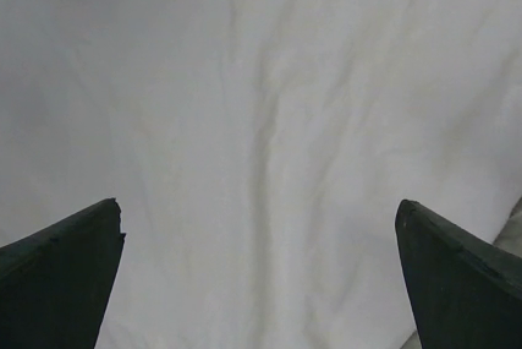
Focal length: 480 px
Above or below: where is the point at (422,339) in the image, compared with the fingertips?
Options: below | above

below

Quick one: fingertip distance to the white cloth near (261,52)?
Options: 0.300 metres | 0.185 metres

0.185 metres

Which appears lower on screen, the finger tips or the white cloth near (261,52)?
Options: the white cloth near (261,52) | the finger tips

the finger tips

